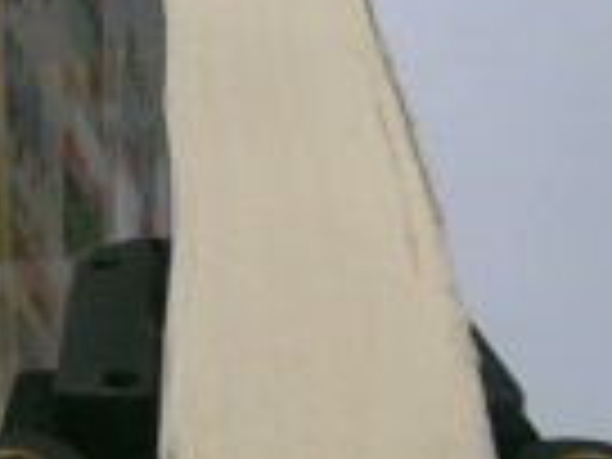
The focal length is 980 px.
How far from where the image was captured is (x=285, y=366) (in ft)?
0.234

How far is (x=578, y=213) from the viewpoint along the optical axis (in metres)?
0.463

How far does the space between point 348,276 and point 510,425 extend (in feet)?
0.067

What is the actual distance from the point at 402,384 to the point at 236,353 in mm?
12

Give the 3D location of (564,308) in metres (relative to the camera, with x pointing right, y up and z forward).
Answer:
(0.107, -0.034, 0.426)

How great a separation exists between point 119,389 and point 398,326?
0.081ft

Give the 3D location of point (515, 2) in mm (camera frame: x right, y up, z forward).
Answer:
(109, 120, 557)

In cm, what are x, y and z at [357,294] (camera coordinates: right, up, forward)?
(0.4, -0.5, 7.7)

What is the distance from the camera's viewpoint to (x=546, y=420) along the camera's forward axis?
38.9 centimetres

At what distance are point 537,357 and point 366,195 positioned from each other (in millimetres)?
339

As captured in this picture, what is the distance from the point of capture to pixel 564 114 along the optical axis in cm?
50.5

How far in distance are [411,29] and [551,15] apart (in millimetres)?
79

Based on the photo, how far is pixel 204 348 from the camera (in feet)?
0.234

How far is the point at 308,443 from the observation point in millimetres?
67

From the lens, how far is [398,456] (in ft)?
0.219

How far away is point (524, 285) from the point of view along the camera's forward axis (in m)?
0.430

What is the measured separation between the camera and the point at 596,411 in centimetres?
39.5
